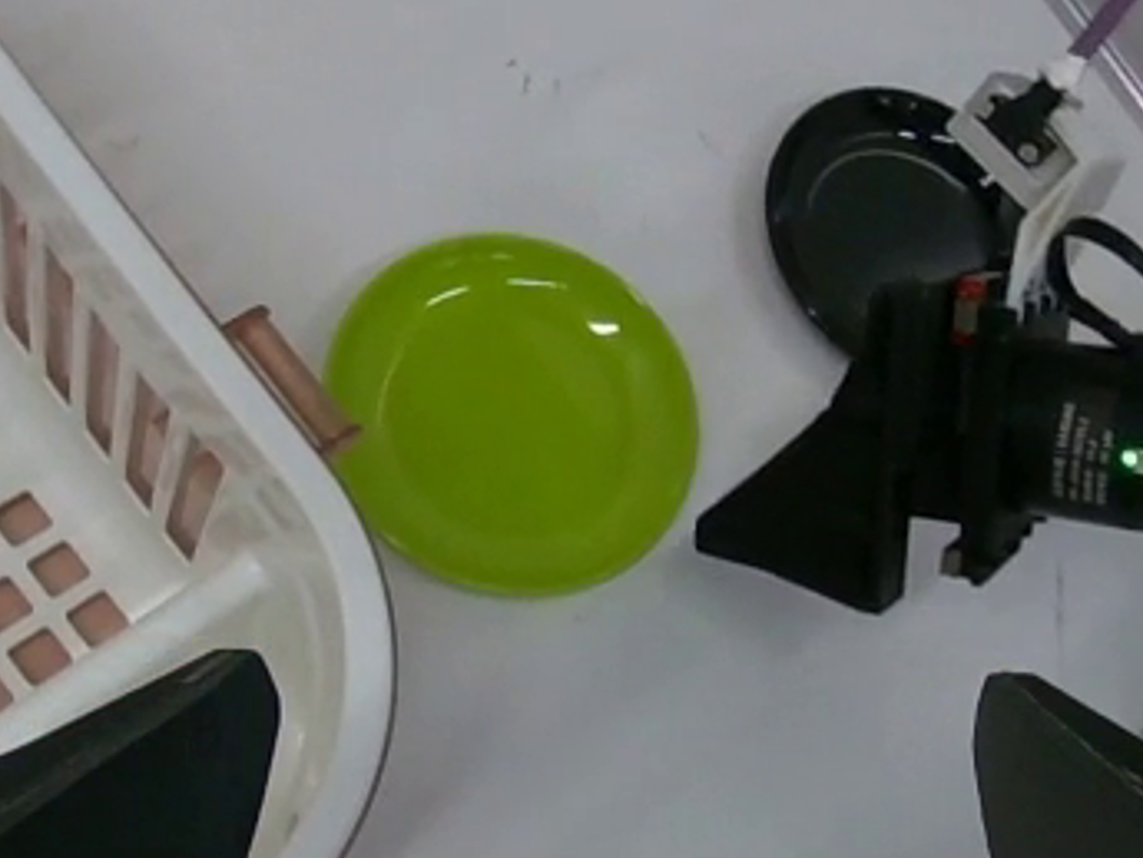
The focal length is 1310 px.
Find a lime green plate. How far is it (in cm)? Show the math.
Location: (525, 455)
Edges: (488, 236), (539, 591)
Size in the image = √((539 - 488)² + (591 - 236)²) = 359 px
True size ≈ 14.8 cm
Distance from the camera = focal length · true size / size in the image = 1310 · 14.8 / 359 = 54.0 cm
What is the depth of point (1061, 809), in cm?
11.6
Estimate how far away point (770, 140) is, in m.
0.606
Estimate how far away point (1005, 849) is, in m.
0.135
